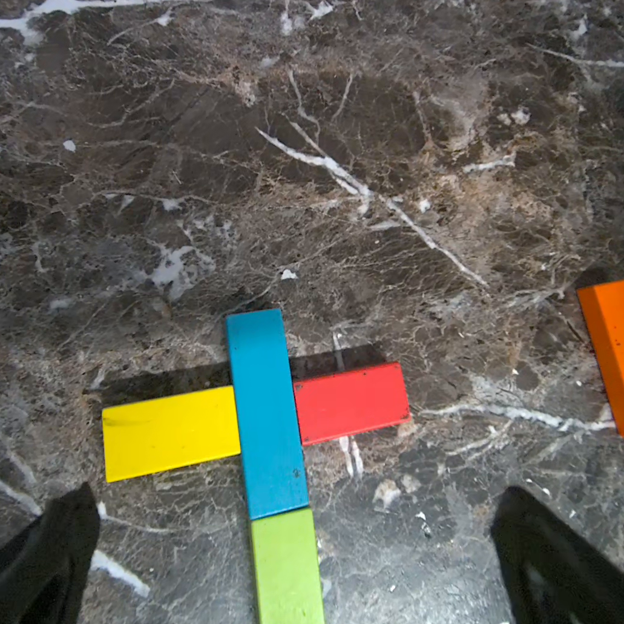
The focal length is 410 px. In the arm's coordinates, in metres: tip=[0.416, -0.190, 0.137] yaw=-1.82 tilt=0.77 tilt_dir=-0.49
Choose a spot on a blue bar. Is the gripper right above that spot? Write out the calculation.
Blue bar: pixel (271, 463)
Where the gripper would land: (239, 451)
Error right in the image ≈ 0.016 m
Error up in the image ≈ -0.005 m
Image right, in the arm's axes = (cos(yaw), sin(yaw)) = (cos(-1.82), sin(-1.82)) = (-0.247, -0.969)
Image up, in the arm's axes = (-sin(yaw), cos(yaw)) = (0.969, -0.247)
Move = error right × image right + error up × image up = 0.016 × (-0.247, -0.969) + (-0.005) × (0.969, -0.247) = (-0.009, -0.014) m
Target = tip + move = (0.416, -0.190) + (-0.009, -0.014) = (0.407, -0.204) m
Distance to move = √((-0.009)² + (-0.014)²) = 0.017 m
Lined up (within 0.02 m)? 0.017 < 0.02, so yes
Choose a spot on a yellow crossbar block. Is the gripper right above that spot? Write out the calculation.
Yellow crossbar block: pixel (178, 431)
Where the gripper would land: (239, 451)
Error right in the image ≈ -0.028 m
Error up in the image ≈ 0.009 m
Image right, in the arm's axes = (cos(yaw), sin(yaw)) = (cos(-1.82), sin(-1.82)) = (-0.247, -0.969)
Image up, in the arm's axes = (-sin(yaw), cos(yaw)) = (0.969, -0.247)
Move = error right × image right + error up × image up = -0.028 × (-0.247, -0.969) + 0.009 × (0.969, -0.247) = (0.016, 0.025) m
Target = tip + move = (0.416, -0.190) + (0.016, 0.025) = (0.432, -0.165) m
Distance to move = √(0.016² + 0.025²) = 0.030 m
Lined up (within 0.02 m)? 0.030 ≥ 0.02, so no
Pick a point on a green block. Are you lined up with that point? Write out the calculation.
Green block: pixel (292, 620)
Where the gripper would land: (239, 451)
Error right in the image ≈ 0.026 m
Error up in the image ≈ -0.068 m
Image right, in the arm's axes = (cos(yaw), sin(yaw)) = (cos(-1.82), sin(-1.82)) = (-0.247, -0.969)
Image up, in the arm's axes = (-sin(yaw), cos(yaw)) = (0.969, -0.247)
Move = error right × image right + error up × image up = 0.026 × (-0.247, -0.969) + (-0.068) × (0.969, -0.247) = (-0.072, -0.008) m
Target = tip + move = (0.416, -0.190) + (-0.072, -0.008) = (0.344, -0.198) m
Distance to move = √((-0.072)² + (-0.008)²) = 0.072 m
Lined up (within 0.02 m)? 0.072 ≥ 0.02, so no
